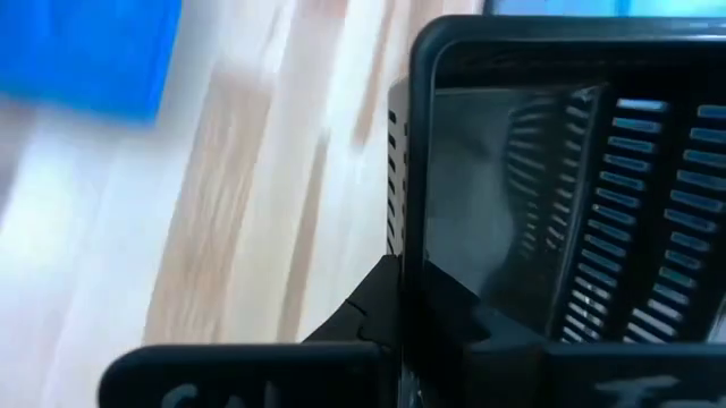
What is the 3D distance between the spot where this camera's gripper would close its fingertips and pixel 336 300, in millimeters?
214

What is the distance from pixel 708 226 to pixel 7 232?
1.158ft

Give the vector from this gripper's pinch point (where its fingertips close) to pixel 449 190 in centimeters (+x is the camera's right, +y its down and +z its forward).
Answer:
(2.5, -2.6, 4.6)

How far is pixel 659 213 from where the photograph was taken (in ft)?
0.479

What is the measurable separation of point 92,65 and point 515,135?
10.43 inches

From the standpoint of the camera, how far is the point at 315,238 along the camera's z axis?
30.6 centimetres

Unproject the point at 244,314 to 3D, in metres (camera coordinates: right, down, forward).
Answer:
(-0.093, 0.081, 0.279)

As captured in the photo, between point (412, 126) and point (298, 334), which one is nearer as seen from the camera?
point (412, 126)

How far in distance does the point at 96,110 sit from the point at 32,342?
0.495 ft

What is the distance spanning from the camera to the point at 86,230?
237 millimetres

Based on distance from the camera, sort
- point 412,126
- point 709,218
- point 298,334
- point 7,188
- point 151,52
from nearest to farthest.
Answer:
point 412,126
point 709,218
point 7,188
point 151,52
point 298,334

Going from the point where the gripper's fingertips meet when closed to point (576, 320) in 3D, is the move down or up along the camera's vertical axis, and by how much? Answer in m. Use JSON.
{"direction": "down", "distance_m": 0.036}

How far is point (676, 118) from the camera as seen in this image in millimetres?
139

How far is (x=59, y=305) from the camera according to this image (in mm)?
230

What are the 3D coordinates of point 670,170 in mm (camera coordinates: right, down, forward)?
(118, -15, 141)

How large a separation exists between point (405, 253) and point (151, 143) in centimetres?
24.0

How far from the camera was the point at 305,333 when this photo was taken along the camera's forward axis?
0.299 meters

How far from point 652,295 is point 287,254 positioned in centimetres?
23.2

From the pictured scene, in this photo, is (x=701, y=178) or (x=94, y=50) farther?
(x=94, y=50)

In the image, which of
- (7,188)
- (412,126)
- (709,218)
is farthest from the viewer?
(7,188)

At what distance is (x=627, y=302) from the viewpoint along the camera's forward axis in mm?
158

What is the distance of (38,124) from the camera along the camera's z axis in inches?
8.98

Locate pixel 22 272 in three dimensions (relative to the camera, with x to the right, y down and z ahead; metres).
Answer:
(-0.211, 0.040, 0.222)

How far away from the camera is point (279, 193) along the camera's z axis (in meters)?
0.294

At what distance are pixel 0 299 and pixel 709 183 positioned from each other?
35.9cm

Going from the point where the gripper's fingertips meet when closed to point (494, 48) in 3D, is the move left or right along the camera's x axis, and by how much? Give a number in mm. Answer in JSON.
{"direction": "right", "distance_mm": 21}

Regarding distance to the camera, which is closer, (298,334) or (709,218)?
(709,218)
